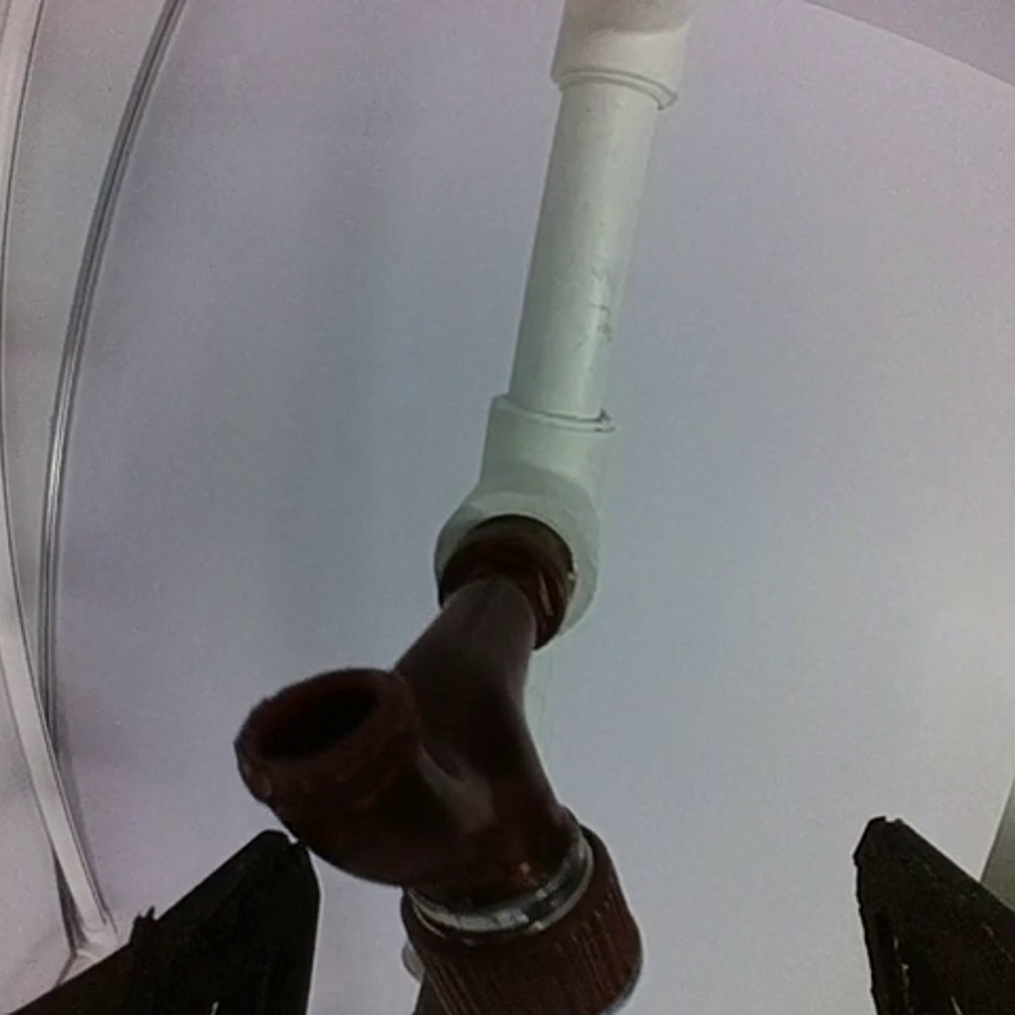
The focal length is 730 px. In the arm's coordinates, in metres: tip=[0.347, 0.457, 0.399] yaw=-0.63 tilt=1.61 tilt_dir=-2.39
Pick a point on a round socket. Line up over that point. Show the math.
Round socket: pixel (536, 476)
Going straight down, the gripper lands at: (565, 871)
Gap right in the picture ≈ -0.003 m
Gap up in the picture ≈ -0.098 m (measured in the arm's xy plane; from this camera angle, the point appears above the landing spot)
Picture right, in the arm's axes = (cos(yaw), sin(yaw)) = (cos(-0.63), sin(-0.63)) = (0.808, -0.589)
Picture up, in the arm's axes = (-sin(yaw), cos(yaw)) = (0.589, 0.808)
Move = gap right * picture right + gap up * picture up = -0.003 * (0.808, -0.589) + (-0.098) * (0.589, 0.808) = (-0.060, -0.077) m
Target = tip + move = (0.347, 0.457) + (-0.060, -0.077) = (0.287, 0.380) m
Distance to move = sqrt((-0.060)^2 + (-0.077)^2) = 0.098 m
Already lined up (within 0.02 m)? 0.098 >= 0.02, so no
